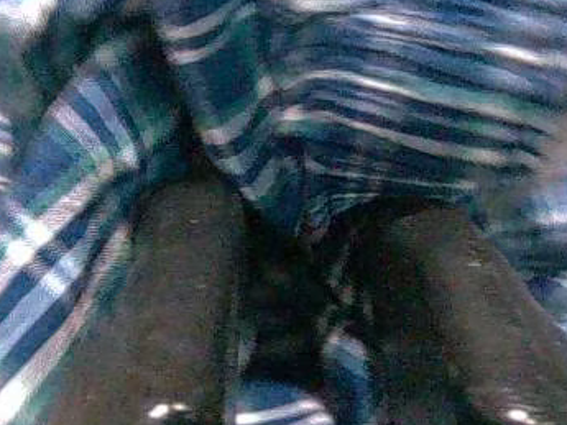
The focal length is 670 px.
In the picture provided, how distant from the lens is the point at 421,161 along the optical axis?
0.082m

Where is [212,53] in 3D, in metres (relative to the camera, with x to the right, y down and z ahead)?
(-0.008, -0.018, 0.076)

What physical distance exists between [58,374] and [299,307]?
0.113 feet

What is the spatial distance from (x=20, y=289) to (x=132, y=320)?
2.3 centimetres

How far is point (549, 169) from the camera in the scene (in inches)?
3.30

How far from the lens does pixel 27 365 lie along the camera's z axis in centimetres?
7.6

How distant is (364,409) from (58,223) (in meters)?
0.045

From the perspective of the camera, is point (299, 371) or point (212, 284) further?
point (299, 371)

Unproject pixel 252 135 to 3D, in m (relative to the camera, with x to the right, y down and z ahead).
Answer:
(-0.004, -0.009, 0.081)

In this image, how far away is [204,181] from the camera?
0.269 feet

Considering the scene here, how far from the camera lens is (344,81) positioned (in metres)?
0.079

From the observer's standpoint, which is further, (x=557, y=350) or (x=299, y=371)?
(x=299, y=371)

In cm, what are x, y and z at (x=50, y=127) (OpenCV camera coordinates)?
(-2.9, -1.1, 8.2)

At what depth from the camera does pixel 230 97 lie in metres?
0.078

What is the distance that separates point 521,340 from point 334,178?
3.1 cm

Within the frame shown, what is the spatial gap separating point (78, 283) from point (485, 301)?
4.6 cm

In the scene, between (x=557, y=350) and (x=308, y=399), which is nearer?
(x=557, y=350)

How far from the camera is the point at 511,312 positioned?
0.210 ft

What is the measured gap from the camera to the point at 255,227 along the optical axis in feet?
0.282

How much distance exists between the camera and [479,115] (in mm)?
79
